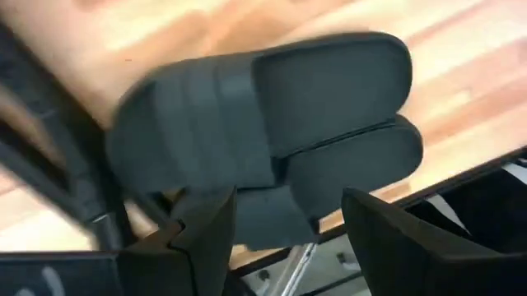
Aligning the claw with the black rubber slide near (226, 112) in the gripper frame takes 0.039 metres to the left and 0.016 metres up.
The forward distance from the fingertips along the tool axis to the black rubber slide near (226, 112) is 0.093 metres.
